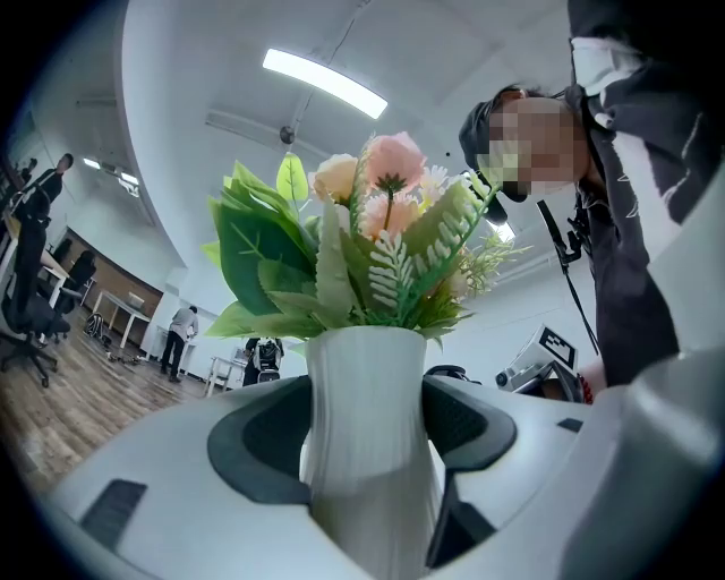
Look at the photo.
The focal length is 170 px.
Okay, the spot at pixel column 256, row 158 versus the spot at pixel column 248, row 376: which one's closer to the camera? The spot at pixel column 248, row 376.
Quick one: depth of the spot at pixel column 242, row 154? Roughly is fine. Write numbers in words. One hundred seventy-three centimetres.
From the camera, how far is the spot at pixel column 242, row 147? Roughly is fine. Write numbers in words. One hundred sixty-three centimetres.
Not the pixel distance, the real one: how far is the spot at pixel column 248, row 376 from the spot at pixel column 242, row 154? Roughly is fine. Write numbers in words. Two hundred eighty-eight centimetres.
